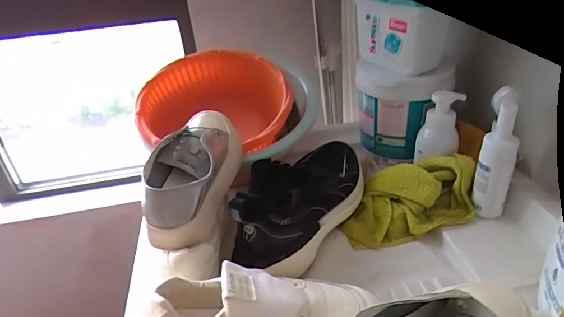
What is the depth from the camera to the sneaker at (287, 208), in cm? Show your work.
Edge pixels: (341, 141), (241, 266)
True span parallel to the image plane ≈ 24.8 cm
Span in pixels = √((341 − 241)² + (266 − 141)²) = 160 px
Focal length ≈ 410 px
Depth = focal length × true span / span in pixels = 410 × 24.8 / 160 = 63.5 cm
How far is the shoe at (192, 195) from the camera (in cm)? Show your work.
Edge pixels: (202, 110), (167, 277)
True span parallel to the image plane ≈ 23.9 cm
Span in pixels = √((202 − 167)² + (277 − 110)²) = 171 px
Depth = focal length × true span / span in pixels = 410 × 23.9 / 171 = 57.3 cm
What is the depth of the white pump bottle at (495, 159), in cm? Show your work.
Edge pixels: (513, 87), (484, 218)
True span parallel to the image plane ≈ 19.3 cm
Span in pixels = √((513 − 484)² + (218 − 87)²) = 134 px
Depth = focal length × true span / span in pixels = 410 × 19.3 / 134 = 59.1 cm
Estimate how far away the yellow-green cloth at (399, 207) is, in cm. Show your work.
Edge pixels: (339, 226), (471, 193)
True span parallel to the image plane ≈ 21.8 cm
Span in pixels = √((471 − 339)² + (226 − 193)²) = 136 px
Depth = focal length × true span / span in pixels = 410 × 21.8 / 136 = 65.7 cm
